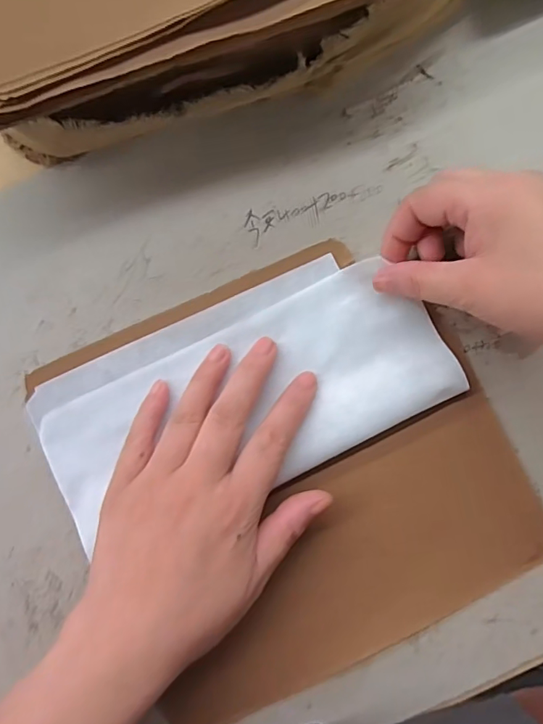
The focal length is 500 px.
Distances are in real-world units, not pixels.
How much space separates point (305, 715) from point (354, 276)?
0.25m

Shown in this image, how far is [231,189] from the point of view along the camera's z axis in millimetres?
291

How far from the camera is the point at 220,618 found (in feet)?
0.76

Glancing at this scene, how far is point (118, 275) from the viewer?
289 mm

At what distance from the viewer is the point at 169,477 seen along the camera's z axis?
0.24 meters

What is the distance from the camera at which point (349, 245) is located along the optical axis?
0.29 m

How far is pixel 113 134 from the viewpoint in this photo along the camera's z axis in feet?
0.86

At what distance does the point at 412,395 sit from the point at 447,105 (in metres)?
0.17

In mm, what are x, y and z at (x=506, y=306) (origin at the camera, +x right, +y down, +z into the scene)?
(104, -25, 219)

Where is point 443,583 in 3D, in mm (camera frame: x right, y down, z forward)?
(96, 124, 278)

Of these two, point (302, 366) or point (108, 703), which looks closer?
point (108, 703)

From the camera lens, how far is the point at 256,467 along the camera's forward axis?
24.7cm

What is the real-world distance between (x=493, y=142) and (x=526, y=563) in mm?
243

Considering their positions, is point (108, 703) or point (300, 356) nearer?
point (108, 703)

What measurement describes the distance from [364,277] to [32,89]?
0.617 ft

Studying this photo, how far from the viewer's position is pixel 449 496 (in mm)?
281

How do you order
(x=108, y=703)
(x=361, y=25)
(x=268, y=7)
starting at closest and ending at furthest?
(x=108, y=703) → (x=268, y=7) → (x=361, y=25)

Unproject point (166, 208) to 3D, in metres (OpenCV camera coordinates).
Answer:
(-0.061, -0.090, 0.289)

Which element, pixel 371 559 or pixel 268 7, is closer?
pixel 268 7

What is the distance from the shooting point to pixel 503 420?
0.941ft

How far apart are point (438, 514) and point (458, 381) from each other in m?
0.08

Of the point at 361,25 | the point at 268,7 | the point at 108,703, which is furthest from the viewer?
the point at 361,25

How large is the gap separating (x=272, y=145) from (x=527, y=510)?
255 millimetres
